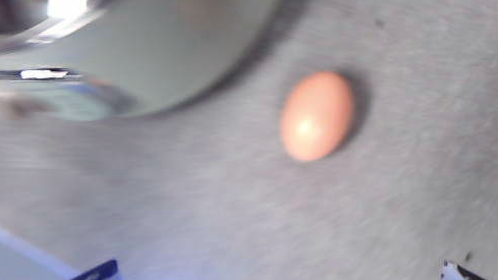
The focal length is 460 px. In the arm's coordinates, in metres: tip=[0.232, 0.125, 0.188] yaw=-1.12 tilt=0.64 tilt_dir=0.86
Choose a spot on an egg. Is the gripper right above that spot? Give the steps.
Egg: at (317, 114)
Going straight down, the gripper lands at: (356, 277)
Gap right in the picture ≈ -0.018 m
Gap up in the picture ≈ 0.101 m
Picture right, in the arm's axes = (cos(yaw), sin(yaw)) = (cos(-1.12), sin(-1.12)) = (0.436, -0.900)
Picture up, in the arm's axes = (-sin(yaw), cos(yaw)) = (0.900, 0.436)
Move = gap right × picture right + gap up × picture up = -0.018 × (0.436, -0.900) + 0.101 × (0.900, 0.436) = (0.083, 0.060) m
New position = tip + move = (0.232, 0.125) + (0.083, 0.060) = (0.315, 0.185) m
Length of the move = √(0.083² + 0.060²) = 0.102 m
Lined up (within 0.02 m)? 0.102 ≥ 0.02, so no
